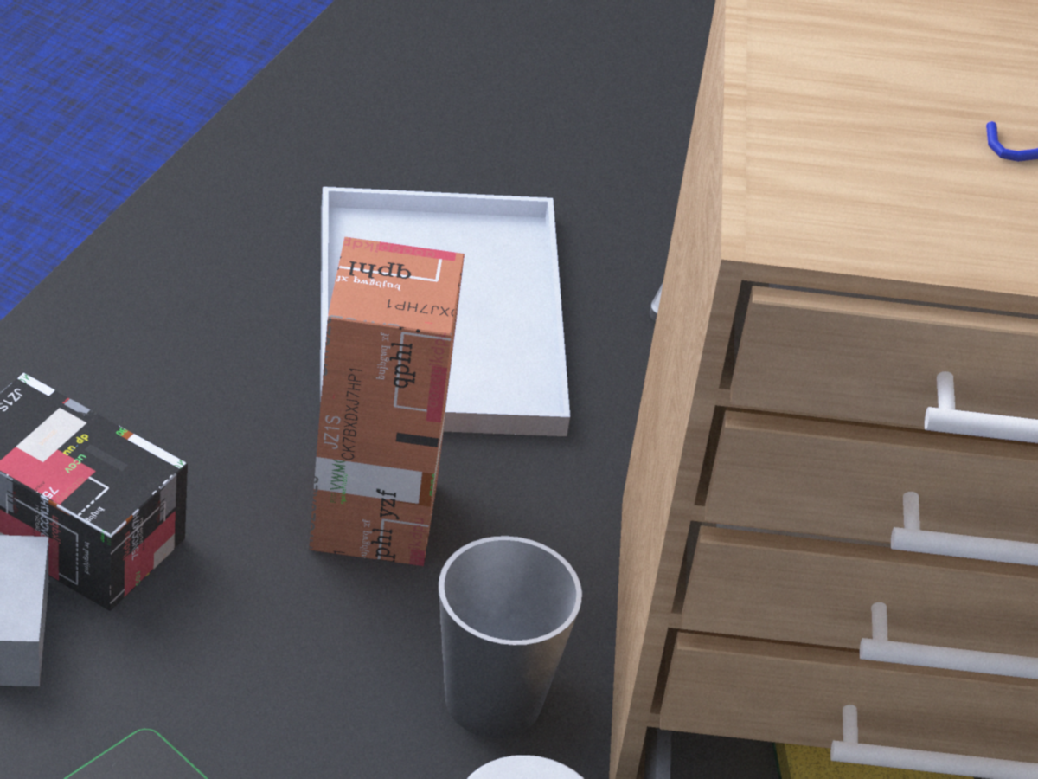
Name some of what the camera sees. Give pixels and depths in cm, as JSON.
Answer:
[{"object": "box", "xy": [86, 492], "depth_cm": 176.2}]

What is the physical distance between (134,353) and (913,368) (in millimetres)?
677

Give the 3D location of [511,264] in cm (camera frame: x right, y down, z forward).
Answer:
(-0.5, -8.6, 204.2)

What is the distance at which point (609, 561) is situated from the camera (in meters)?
1.86

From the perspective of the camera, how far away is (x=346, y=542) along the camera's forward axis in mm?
1831

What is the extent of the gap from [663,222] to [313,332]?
279 mm

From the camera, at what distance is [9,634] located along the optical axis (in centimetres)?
171.4

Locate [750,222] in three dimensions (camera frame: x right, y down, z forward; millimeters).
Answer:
(112, -81, 1432)

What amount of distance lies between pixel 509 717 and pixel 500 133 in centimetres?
55.9

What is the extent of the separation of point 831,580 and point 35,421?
52.8 cm

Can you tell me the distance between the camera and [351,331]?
1705 millimetres

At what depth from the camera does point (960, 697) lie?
1.61 m

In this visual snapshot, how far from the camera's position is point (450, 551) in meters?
1.85

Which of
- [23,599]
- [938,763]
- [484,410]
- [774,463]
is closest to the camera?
[774,463]

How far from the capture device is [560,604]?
1.73 meters

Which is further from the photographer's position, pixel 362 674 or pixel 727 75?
pixel 362 674

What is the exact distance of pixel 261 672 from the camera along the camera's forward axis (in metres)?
1.77

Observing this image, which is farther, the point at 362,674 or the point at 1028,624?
the point at 362,674
